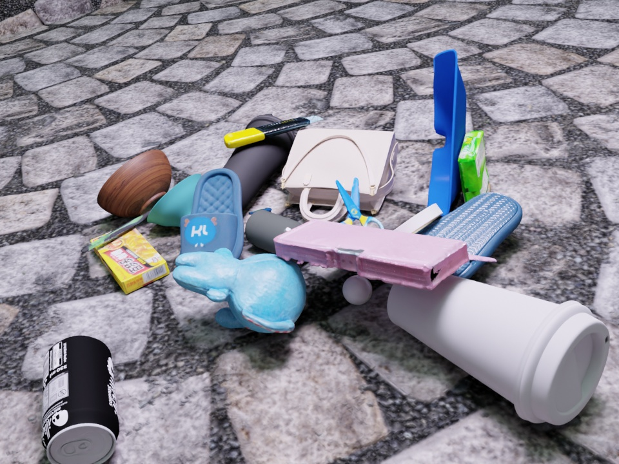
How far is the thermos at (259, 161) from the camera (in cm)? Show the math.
Opposite edges: (286, 133), (243, 209)
True size parallel to the image plane ≈ 16.1 cm
Apparent size = √((286 − 243)² + (209 − 133)²) = 87 px
Focal length ≈ 590 px
Distance from the camera = focal length × true size ÷ apparent size = 590 × 16.1 ÷ 87 = 109.2 cm
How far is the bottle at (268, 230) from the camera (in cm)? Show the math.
Opposite edges: (244, 233), (300, 223)
True size parallel to the image plane ≈ 8.8 cm
Apparent size = √((300 − 244)² + (233 − 223)²) = 57 px
Distance from the camera = focal length × true size ÷ apparent size = 590 × 8.8 ÷ 57 = 91.1 cm
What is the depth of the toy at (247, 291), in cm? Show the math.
Opposite edges: (172, 276), (306, 293)
True size parallel to the image plane ≈ 17.7 cm
Apparent size = √((306 − 172)² + (293 − 276)²) = 135 px
Distance from the camera = focal length × true size ÷ apparent size = 590 × 17.7 ÷ 135 = 77.4 cm
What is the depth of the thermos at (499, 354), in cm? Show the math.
Opposite edges: (393, 285), (574, 418)
True size parallel to the image plane ≈ 25.2 cm
Apparent size = √((574 − 393)² + (418 − 285)²) = 225 px
Distance from the camera = focal length × true size ÷ apparent size = 590 × 25.2 ÷ 225 = 66.1 cm
